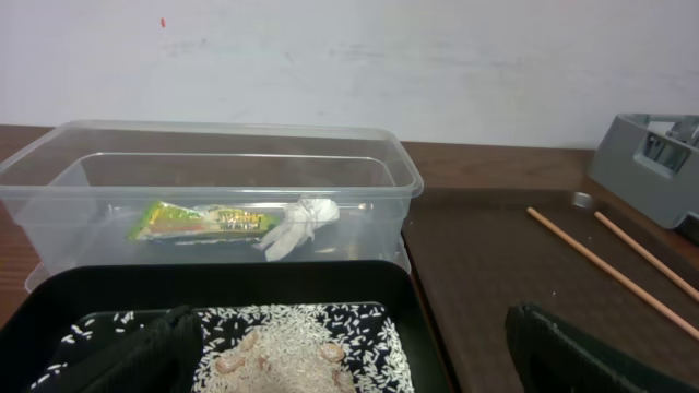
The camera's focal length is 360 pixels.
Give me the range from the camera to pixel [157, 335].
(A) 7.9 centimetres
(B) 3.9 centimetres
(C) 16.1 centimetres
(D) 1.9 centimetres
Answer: (A)
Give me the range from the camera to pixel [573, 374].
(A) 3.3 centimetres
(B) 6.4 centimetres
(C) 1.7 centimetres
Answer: (B)
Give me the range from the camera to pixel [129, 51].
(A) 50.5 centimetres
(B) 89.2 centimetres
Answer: (A)
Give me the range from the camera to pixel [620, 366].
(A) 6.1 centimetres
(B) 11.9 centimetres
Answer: (A)
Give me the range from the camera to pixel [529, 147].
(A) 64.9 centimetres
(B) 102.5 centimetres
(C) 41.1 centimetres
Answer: (A)
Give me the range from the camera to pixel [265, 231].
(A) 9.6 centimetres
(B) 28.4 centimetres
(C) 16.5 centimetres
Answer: (B)
